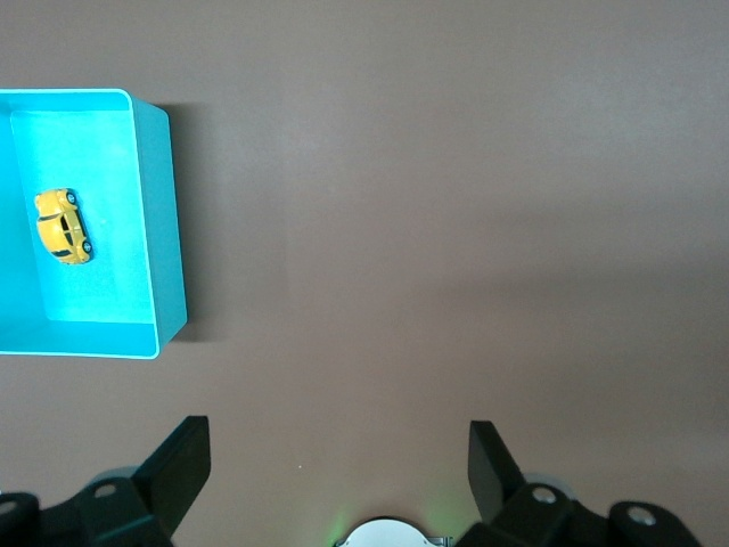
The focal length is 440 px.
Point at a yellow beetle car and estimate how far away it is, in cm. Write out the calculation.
Position in the image: (62, 233)
Edges: (50, 191), (73, 263)
Size in pixels = √((73 - 50)² + (263 - 191)²) = 76 px
True size ≈ 10.2 cm
Depth = focal length · true size / size in pixels = 440 · 10.2 / 76 = 59.1 cm
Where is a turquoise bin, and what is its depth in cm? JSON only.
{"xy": [97, 143], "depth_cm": 59.7}
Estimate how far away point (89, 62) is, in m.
0.571
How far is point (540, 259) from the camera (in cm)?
59.6
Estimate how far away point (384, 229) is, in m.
0.599
